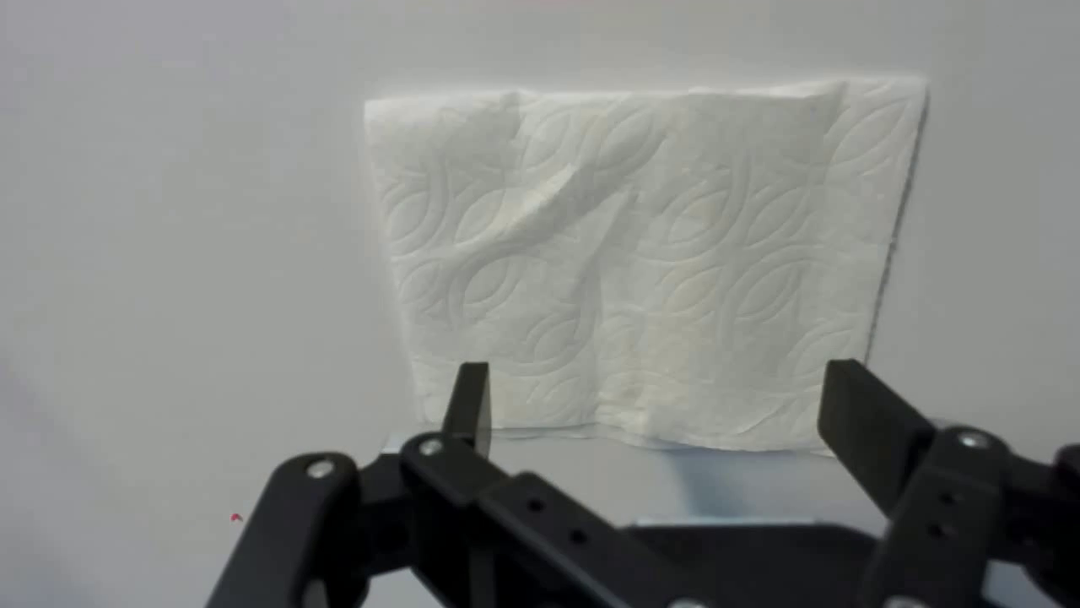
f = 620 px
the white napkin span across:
18 centimeters
